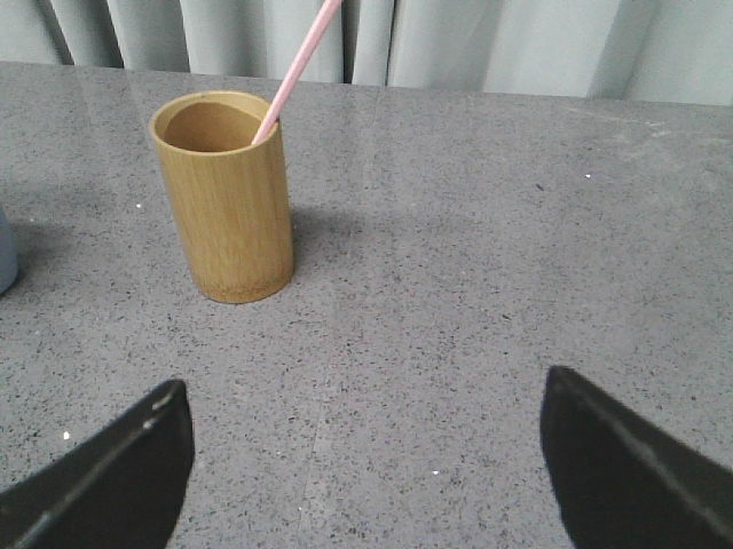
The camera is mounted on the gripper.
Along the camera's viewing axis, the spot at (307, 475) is 32.1 cm out.
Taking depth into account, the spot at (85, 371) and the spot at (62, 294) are 7.9 cm apart.
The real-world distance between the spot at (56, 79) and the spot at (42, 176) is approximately 20.3 cm.
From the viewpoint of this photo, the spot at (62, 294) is 41.9 cm away.
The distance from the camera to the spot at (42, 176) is 52.9 cm.
